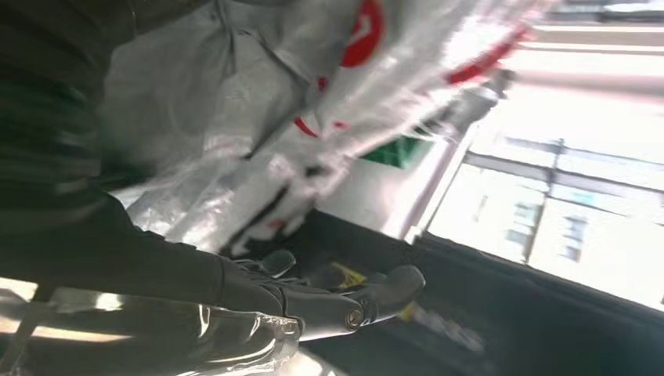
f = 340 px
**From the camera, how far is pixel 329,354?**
Its depth is about 11.5 in.

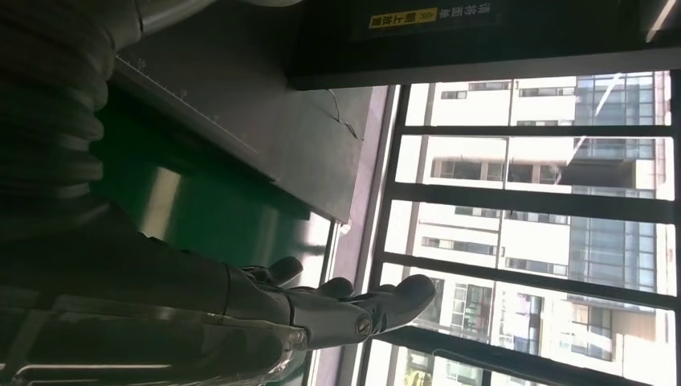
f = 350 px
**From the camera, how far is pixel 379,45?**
Its depth is about 17.6 in.

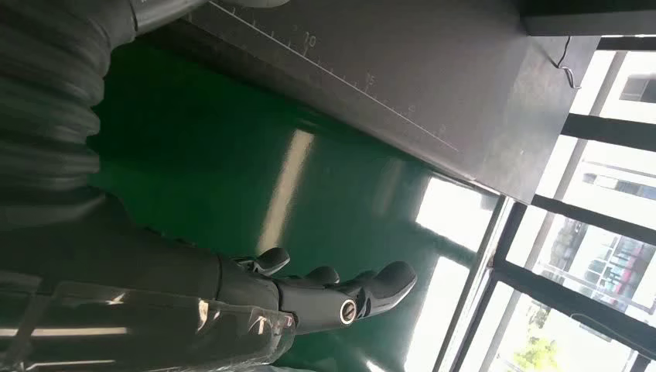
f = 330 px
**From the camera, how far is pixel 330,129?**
Its depth is about 11.5 in.

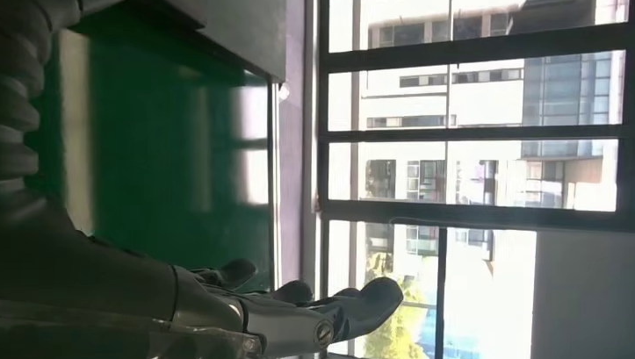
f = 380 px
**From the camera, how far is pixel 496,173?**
Its depth is about 98.1 in.

